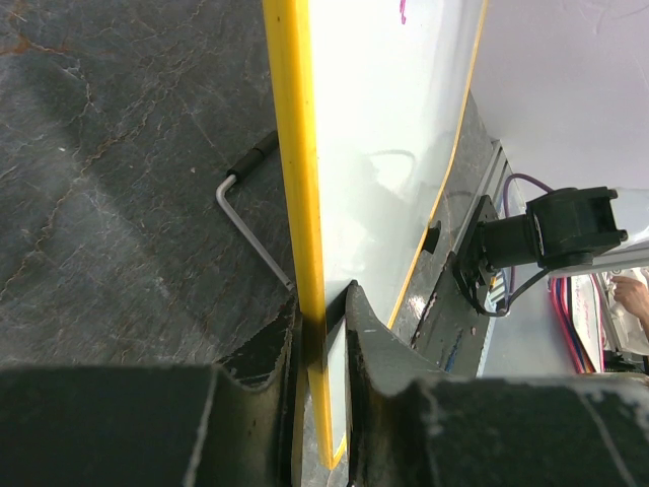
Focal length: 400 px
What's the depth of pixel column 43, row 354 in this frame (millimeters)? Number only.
152
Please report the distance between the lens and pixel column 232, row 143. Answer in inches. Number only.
9.8
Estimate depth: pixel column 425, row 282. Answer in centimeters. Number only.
40.0
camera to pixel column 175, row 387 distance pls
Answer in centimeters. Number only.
3.3
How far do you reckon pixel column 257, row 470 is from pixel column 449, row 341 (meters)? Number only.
0.382
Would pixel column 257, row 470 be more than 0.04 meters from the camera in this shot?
Yes
